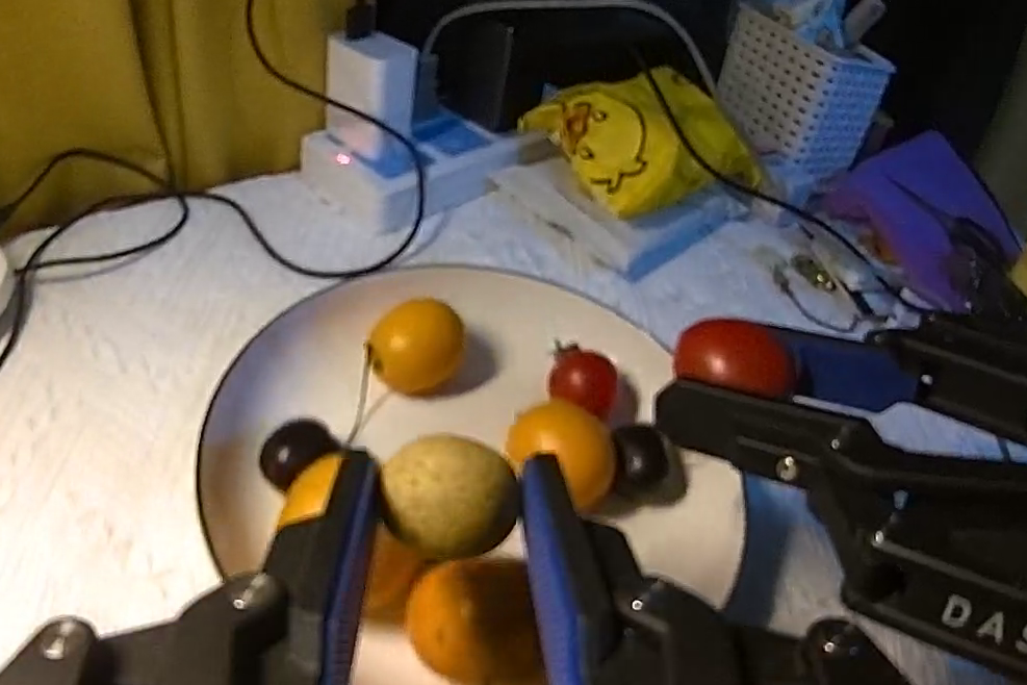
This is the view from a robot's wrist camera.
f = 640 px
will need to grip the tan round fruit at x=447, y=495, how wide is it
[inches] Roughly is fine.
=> 1
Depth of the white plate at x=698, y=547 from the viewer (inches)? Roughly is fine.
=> 7
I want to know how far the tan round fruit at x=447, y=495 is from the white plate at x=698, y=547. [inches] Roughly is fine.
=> 5
